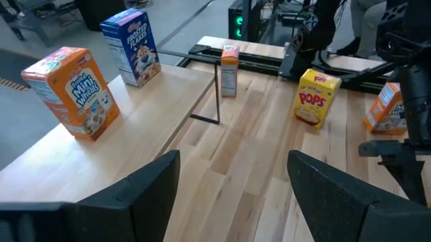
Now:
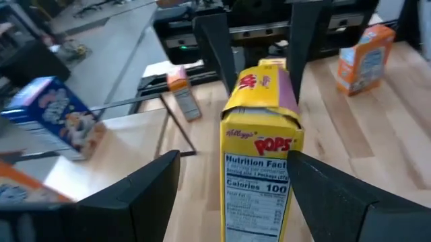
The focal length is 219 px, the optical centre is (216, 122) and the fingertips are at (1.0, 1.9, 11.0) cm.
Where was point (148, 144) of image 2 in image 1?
[188, 98]
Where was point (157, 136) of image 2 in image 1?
[198, 94]
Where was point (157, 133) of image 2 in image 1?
[199, 92]
